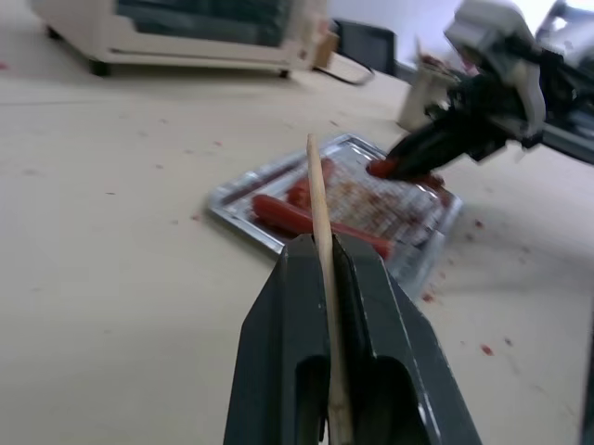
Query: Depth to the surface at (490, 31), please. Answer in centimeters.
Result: Depth: 23.4 centimeters.
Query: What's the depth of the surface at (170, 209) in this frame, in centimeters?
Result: About 22.4 centimeters.
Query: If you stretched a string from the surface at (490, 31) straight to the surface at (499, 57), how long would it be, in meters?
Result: About 0.020 meters apart.
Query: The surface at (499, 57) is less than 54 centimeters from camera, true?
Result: yep
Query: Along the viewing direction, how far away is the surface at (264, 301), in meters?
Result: Around 0.071 meters.
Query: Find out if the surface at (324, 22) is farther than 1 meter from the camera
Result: nope
